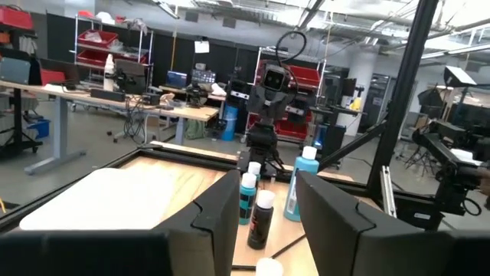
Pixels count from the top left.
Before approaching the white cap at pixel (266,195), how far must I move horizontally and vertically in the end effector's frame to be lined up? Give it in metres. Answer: Right: 0.021 m; down: 0.174 m
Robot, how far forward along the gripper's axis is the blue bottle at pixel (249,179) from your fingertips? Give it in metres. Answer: 0.334 m
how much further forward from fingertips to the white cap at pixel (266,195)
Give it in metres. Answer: 0.262 m
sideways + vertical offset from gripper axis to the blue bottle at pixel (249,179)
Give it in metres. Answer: Left: 0.007 m; down: 0.181 m
